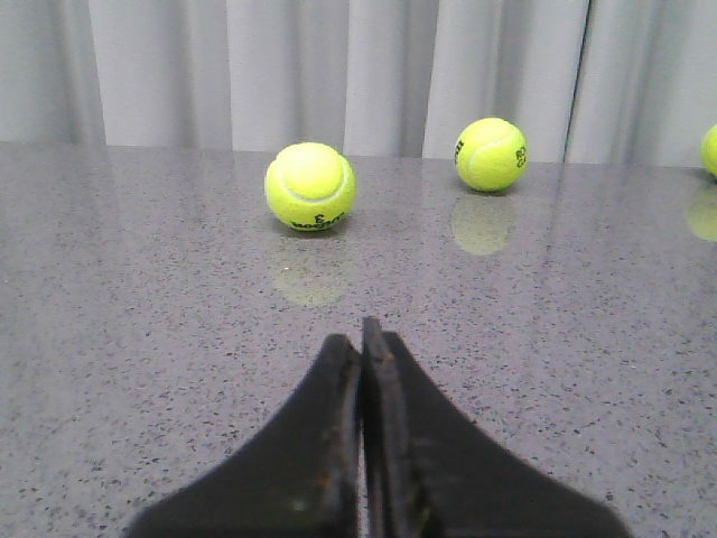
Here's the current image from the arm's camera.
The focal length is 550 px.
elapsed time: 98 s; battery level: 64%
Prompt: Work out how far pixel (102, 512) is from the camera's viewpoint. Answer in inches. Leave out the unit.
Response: 7.1

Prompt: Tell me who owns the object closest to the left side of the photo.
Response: The photo can't show who owns it, so I can't tell.

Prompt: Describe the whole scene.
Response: Three yellow-green tennis balls sit on a speckled grey surface, with the one on the right cut off by the photo's edge. A pale, pleated curtain-like backdrop hangs behind them. Dark gripper fingers reach in from the bottom, out of focus.

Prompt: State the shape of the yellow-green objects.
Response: Round, like spheres.

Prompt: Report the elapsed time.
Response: The elapsed time is 98 s.

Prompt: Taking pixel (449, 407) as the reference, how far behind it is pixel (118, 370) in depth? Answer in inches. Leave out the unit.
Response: 6.4

